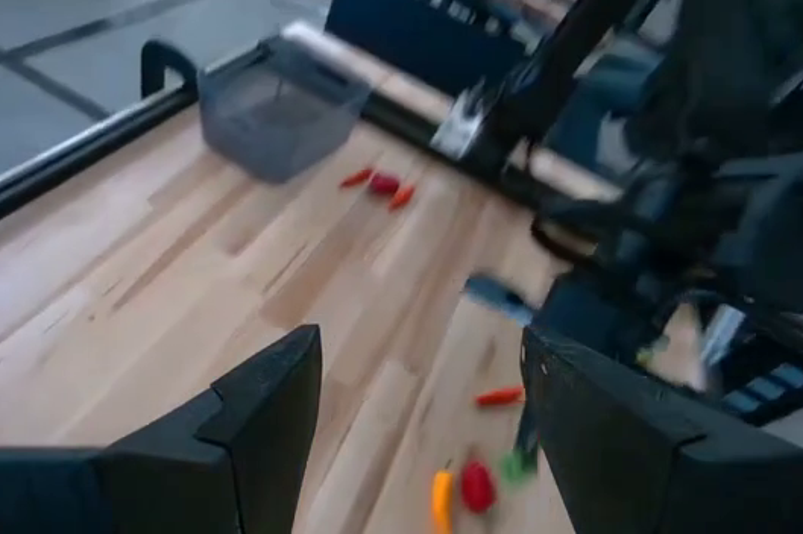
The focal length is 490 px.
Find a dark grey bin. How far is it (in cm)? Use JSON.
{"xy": [283, 100], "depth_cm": 69.9}
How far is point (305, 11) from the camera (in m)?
2.91
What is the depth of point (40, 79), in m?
1.84
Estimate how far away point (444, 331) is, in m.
0.52
